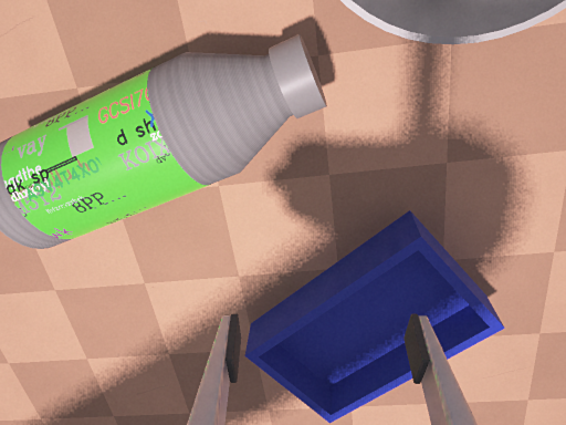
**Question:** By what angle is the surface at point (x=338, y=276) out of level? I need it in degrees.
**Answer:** 90 degrees

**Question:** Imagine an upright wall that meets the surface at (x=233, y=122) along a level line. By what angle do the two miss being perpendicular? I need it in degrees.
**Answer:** 26 degrees

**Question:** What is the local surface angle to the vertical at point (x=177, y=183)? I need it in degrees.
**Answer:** 53 degrees

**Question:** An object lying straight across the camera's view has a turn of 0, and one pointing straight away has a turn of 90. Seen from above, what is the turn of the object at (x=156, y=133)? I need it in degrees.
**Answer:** 24 degrees

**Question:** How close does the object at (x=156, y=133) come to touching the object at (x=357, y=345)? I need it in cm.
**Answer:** 8 cm

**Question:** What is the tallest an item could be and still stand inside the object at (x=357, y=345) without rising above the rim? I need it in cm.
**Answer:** 2 cm

